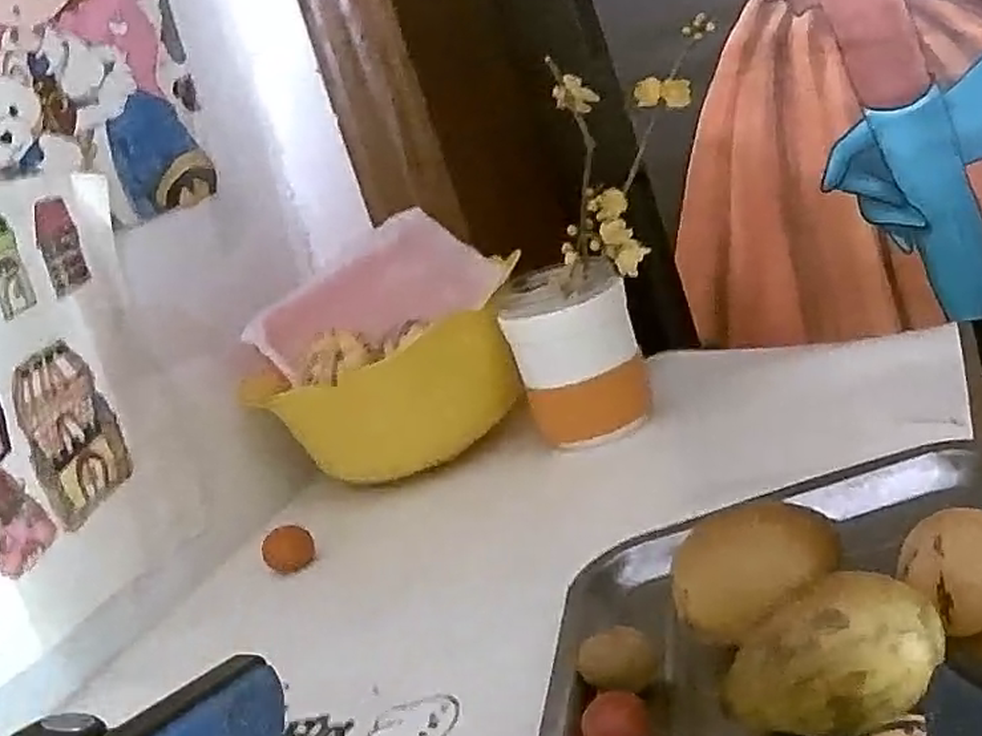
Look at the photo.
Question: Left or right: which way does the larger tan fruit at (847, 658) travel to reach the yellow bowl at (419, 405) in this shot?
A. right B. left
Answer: B.

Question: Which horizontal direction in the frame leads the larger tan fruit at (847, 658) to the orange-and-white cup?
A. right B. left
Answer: B.

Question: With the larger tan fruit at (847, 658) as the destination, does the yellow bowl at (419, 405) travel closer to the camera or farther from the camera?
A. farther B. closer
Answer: B.

